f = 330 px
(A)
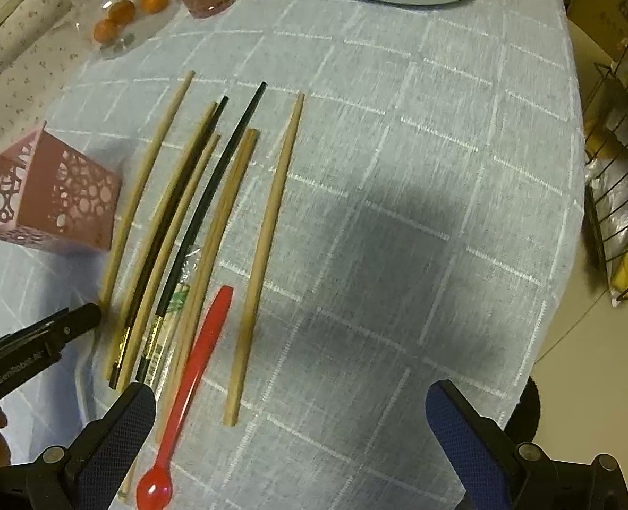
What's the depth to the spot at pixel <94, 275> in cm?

22.8 cm.

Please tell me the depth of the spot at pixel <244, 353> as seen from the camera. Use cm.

19.0 cm.

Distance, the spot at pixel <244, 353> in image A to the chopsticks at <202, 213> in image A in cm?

10.2 cm.

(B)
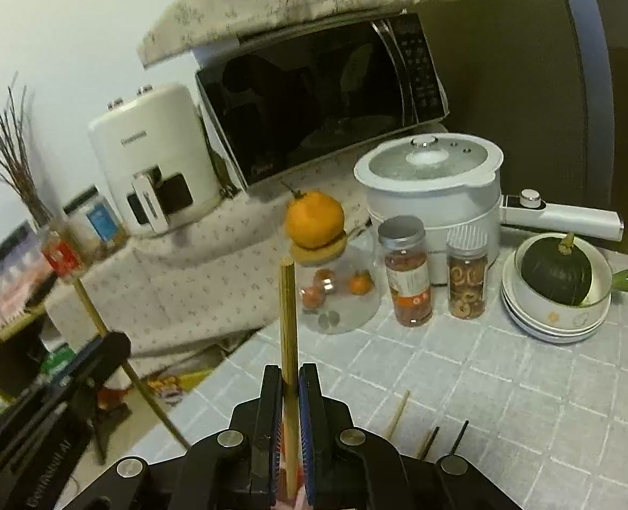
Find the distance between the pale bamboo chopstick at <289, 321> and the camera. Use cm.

12.5 cm.

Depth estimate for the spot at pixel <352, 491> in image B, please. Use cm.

6.0 cm.

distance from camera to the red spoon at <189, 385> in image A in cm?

18.9 cm.

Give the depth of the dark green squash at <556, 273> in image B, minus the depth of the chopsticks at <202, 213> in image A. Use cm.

8.6 cm.

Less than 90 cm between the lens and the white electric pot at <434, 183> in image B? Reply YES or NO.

YES.

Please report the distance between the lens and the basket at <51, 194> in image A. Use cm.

16.6 cm.

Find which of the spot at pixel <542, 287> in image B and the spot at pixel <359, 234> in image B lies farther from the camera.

The spot at pixel <359, 234> in image B.

